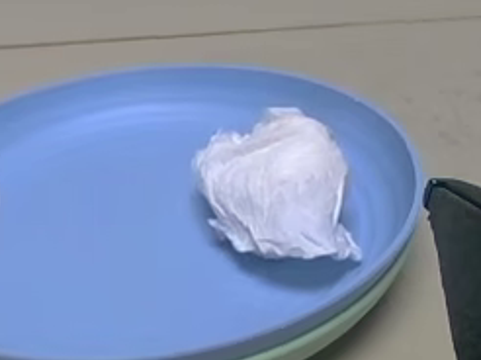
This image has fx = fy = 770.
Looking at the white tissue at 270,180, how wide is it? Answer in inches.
1.8 inches
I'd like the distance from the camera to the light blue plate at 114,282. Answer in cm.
26.6 centimetres
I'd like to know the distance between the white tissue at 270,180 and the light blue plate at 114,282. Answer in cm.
6.5 centimetres
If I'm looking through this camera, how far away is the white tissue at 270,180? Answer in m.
0.248 metres
